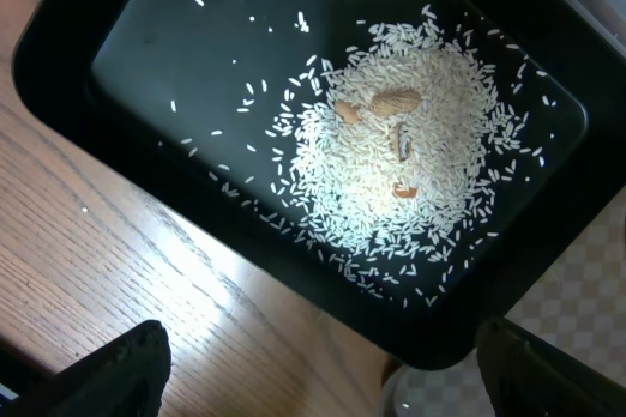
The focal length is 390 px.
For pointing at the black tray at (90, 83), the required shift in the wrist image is up.
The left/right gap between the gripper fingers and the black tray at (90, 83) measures thirteen centimetres left.
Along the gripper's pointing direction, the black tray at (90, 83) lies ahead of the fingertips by fifteen centimetres.
